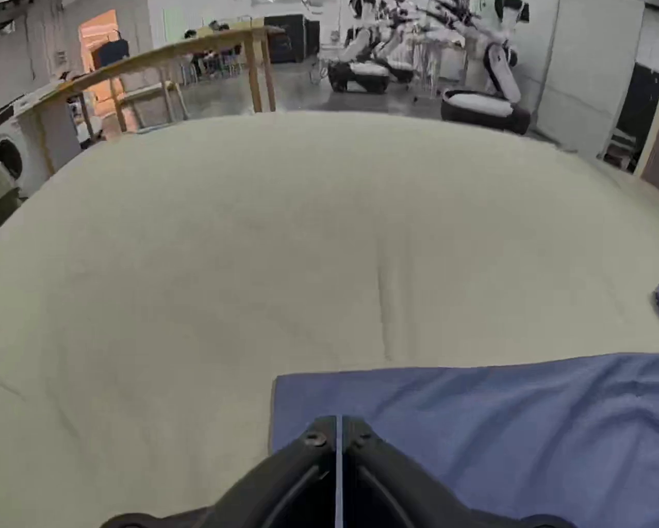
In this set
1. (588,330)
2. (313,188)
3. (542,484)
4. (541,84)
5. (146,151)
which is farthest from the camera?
(541,84)

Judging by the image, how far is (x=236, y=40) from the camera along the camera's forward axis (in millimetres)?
1135

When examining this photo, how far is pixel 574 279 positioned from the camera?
26.1 cm

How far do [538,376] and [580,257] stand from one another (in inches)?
8.90

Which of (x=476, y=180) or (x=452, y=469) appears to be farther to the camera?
(x=476, y=180)

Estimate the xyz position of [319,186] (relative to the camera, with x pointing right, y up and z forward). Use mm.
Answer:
(-13, 107, 397)

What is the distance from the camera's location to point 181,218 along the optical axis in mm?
350

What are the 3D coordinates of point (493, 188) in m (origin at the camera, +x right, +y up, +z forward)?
(0.259, 0.125, 0.412)

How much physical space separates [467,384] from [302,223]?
0.769 feet

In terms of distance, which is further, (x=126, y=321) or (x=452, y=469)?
(x=126, y=321)

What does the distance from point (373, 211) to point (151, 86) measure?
2.848 m

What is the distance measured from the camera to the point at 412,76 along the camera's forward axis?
3.763 m

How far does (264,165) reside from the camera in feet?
1.500

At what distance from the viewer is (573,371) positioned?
17.4 centimetres

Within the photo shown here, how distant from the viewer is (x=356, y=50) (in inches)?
111.05

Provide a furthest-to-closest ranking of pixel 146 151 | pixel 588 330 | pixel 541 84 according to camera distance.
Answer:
pixel 541 84 > pixel 146 151 > pixel 588 330

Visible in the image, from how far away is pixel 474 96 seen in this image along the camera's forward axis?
1.844 m

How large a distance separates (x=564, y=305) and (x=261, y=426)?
0.299m

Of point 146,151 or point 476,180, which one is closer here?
point 476,180

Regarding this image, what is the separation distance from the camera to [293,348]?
0.208 meters

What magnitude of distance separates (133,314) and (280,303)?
0.144 metres

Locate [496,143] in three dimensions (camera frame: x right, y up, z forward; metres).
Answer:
(0.411, 0.310, 0.617)

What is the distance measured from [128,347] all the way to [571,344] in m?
0.393
